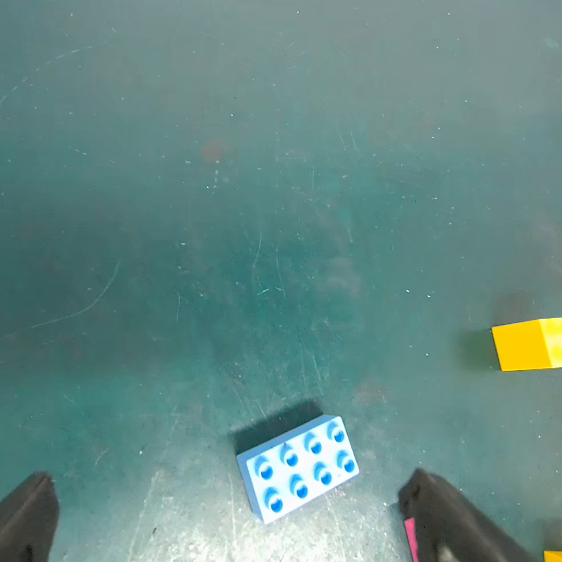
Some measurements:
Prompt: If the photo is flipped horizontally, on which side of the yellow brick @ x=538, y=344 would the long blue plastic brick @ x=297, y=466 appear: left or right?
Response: right

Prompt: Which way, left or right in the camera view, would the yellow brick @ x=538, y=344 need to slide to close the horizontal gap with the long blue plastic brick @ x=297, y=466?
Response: left

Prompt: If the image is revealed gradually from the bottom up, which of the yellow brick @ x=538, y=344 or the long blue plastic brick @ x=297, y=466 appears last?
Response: the yellow brick

